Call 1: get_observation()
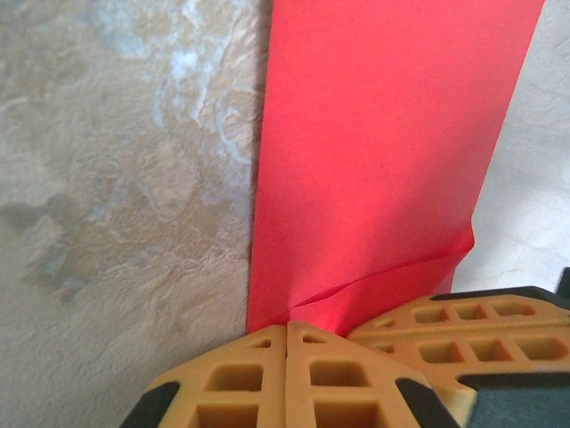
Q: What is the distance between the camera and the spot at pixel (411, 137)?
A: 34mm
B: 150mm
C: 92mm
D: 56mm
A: C
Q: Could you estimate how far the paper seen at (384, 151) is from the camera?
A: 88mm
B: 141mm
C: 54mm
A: A
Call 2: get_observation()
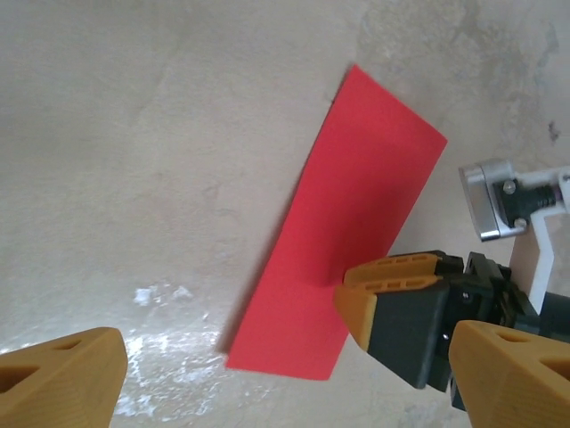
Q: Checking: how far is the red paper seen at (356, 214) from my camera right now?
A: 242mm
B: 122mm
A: A
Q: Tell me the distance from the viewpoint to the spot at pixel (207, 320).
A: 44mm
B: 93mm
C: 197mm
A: C
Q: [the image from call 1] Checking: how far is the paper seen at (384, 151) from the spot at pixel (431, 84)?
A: 21mm
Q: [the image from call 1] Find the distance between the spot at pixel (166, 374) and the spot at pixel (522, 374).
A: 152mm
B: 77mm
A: B
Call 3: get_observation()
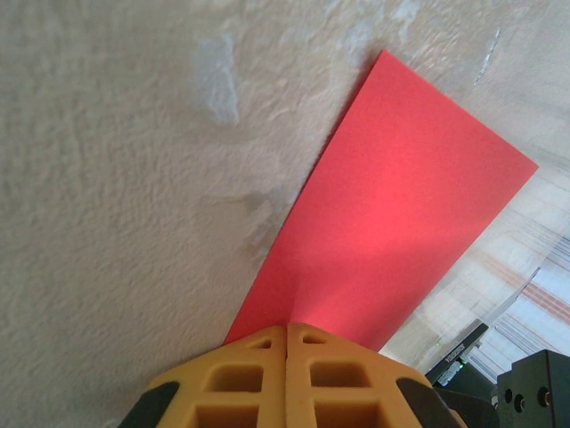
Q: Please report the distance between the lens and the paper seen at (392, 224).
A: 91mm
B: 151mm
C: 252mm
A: A
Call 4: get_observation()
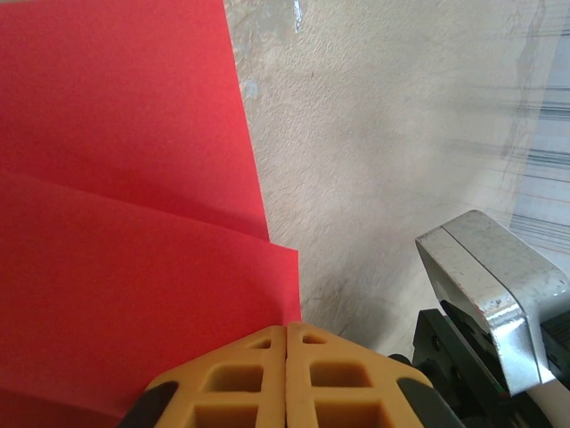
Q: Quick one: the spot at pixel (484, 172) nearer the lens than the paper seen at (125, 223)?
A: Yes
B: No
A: B
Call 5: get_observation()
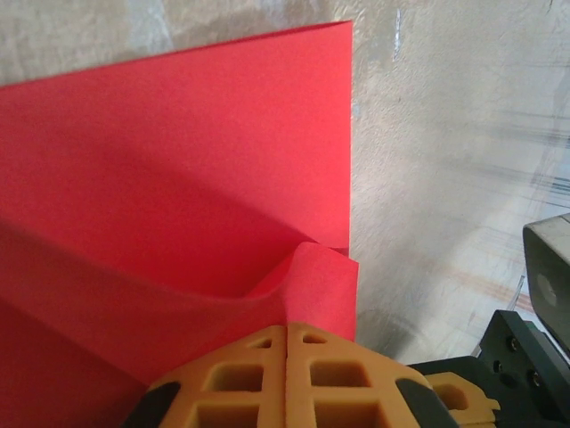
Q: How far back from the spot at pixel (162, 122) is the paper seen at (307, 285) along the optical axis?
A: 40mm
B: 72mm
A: A
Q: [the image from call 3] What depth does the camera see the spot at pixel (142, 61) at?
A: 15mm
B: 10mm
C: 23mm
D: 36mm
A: D
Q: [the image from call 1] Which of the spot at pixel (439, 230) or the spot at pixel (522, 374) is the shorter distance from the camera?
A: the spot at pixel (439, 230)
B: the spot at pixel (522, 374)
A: B
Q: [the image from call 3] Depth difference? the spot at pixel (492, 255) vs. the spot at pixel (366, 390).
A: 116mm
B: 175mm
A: B
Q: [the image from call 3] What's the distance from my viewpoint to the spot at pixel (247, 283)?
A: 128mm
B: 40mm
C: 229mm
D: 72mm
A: D
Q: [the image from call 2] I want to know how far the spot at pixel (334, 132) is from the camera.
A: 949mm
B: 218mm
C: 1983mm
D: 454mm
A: B
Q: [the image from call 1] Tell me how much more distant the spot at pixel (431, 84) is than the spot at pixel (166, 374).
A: 21mm
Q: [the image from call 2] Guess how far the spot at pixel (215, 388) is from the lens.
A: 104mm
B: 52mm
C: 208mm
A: C
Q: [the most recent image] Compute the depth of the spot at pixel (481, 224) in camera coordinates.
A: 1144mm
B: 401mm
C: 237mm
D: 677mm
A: C
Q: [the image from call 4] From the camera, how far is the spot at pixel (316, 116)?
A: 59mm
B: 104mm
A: B
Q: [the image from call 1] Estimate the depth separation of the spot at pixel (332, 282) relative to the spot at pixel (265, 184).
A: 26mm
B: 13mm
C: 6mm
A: A
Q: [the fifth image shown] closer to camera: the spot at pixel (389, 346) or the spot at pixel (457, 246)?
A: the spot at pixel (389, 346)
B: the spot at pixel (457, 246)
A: A
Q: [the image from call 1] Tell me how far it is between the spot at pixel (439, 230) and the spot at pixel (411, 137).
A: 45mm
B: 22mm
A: A
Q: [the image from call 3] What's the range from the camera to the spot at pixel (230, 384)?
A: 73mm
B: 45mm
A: A
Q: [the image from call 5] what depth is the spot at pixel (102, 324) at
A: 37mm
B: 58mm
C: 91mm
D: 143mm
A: B
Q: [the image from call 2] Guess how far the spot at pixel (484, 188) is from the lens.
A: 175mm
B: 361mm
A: A
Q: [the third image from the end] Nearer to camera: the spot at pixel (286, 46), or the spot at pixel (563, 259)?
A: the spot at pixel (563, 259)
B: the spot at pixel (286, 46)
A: B
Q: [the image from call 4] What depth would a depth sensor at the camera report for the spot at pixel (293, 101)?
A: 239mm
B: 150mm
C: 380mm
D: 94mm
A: D
